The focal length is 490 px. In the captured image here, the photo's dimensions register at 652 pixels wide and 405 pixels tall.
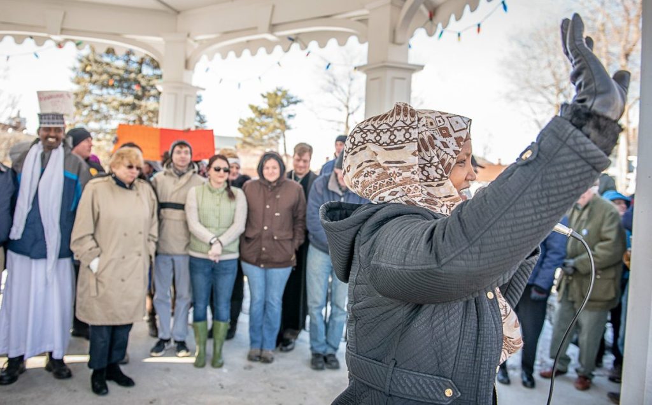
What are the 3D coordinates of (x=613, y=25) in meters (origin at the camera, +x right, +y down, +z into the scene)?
(8.06, -4.97, 13.72)

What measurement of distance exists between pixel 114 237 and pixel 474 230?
3.40m

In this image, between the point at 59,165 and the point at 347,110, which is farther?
the point at 347,110

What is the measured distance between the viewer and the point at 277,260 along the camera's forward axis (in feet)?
14.6

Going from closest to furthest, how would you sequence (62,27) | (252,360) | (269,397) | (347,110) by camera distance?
(269,397) → (252,360) → (62,27) → (347,110)

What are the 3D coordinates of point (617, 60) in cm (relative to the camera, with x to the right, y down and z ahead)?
(831, -404, 1395)

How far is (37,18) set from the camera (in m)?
7.30

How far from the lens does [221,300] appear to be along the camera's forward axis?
4383 millimetres

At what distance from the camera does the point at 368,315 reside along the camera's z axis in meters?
1.28

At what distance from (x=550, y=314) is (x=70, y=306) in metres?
5.73

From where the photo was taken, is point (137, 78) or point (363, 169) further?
point (137, 78)

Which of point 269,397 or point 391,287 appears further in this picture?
point 269,397

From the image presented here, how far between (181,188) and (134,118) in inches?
986

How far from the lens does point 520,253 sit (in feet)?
2.87

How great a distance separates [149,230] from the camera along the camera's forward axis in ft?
13.7

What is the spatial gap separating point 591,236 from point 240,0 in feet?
18.0

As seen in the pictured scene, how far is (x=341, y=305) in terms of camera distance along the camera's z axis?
4523mm

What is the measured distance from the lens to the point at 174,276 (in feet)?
15.4

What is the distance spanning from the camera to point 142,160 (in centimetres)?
393

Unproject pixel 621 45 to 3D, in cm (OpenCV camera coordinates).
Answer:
(827, -439, 1368)

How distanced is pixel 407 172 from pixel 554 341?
4130mm

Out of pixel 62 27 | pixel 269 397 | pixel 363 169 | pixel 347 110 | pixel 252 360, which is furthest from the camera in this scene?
pixel 347 110

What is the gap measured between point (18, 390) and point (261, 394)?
176cm
